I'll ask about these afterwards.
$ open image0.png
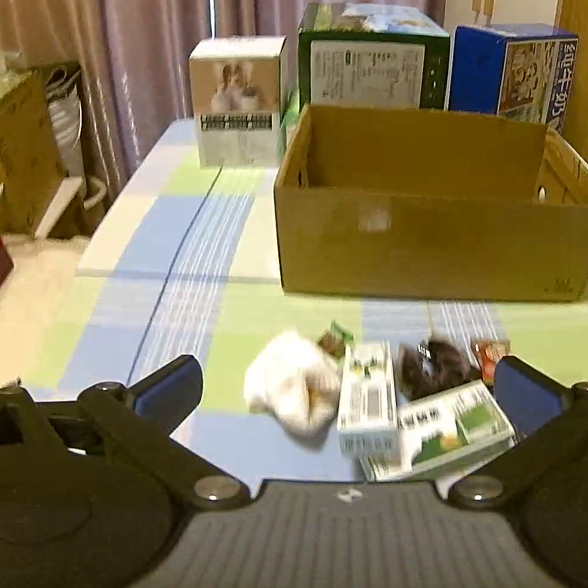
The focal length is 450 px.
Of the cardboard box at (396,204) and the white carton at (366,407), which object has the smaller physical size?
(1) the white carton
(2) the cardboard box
1
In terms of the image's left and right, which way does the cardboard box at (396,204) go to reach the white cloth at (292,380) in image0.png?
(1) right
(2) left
2
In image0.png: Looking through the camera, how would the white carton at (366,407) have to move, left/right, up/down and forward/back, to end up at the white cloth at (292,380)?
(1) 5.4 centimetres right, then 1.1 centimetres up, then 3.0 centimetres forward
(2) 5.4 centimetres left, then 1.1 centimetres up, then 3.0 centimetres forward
2
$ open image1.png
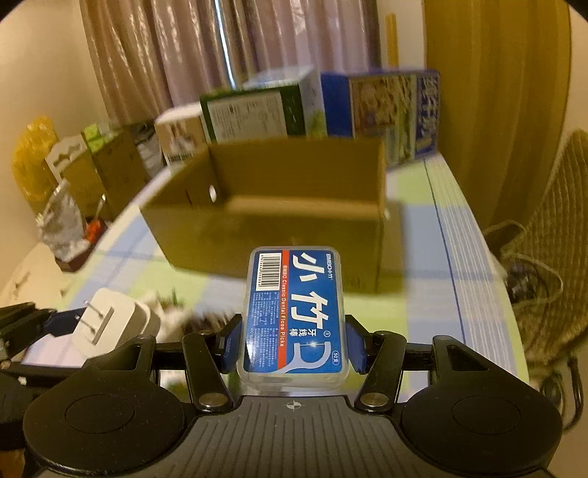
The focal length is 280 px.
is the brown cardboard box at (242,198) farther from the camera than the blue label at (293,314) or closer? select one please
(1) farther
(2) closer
1
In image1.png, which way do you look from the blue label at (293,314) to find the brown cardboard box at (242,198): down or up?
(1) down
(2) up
2
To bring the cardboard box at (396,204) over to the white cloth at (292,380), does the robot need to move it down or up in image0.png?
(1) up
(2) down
2
